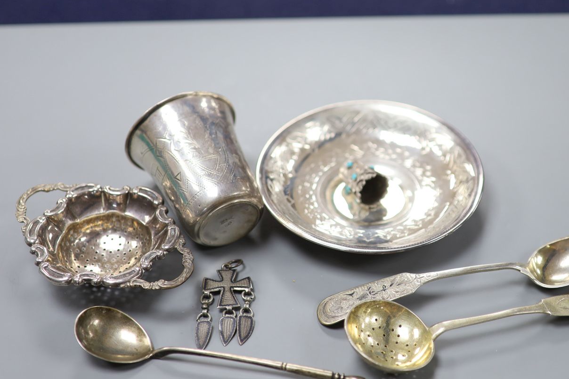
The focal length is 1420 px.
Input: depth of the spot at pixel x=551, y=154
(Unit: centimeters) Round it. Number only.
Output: 72
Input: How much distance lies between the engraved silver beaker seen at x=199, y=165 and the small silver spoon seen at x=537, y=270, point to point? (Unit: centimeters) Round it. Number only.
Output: 16
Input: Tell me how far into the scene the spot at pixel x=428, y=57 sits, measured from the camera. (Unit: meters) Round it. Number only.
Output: 0.79
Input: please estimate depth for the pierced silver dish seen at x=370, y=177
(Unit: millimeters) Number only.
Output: 655
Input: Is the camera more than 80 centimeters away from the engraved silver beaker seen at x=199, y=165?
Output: No.
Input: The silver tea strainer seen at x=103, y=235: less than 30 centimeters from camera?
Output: No.
